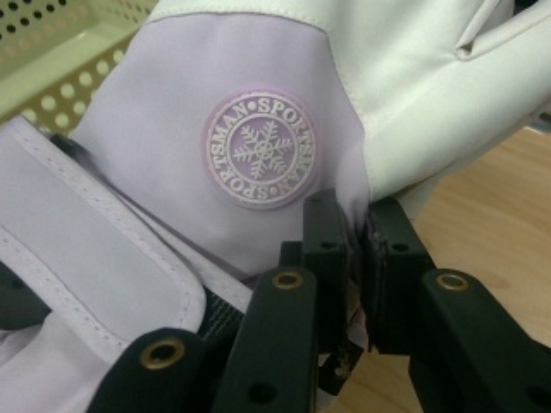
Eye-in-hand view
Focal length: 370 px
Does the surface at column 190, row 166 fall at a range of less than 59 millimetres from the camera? nope
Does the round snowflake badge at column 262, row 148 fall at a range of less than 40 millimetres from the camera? nope
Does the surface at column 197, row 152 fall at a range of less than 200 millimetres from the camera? yep
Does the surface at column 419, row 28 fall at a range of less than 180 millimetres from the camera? yep
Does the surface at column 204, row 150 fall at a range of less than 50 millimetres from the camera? nope
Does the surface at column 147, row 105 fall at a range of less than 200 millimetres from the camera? yep
